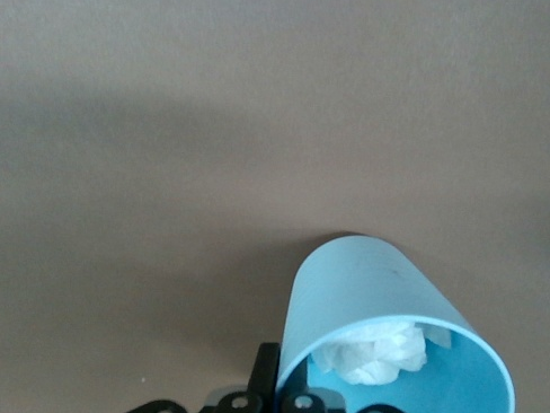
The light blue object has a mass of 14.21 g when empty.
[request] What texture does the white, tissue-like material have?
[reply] crumpled and wrinkled
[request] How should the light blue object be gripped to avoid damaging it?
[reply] Hold it gently but firmly so that its thin wall isn't squashed.
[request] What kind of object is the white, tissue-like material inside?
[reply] cup
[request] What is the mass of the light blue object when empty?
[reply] The light blue object has a mass of 14.21 g when empty.
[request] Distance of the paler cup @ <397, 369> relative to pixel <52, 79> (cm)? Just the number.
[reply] 18.3
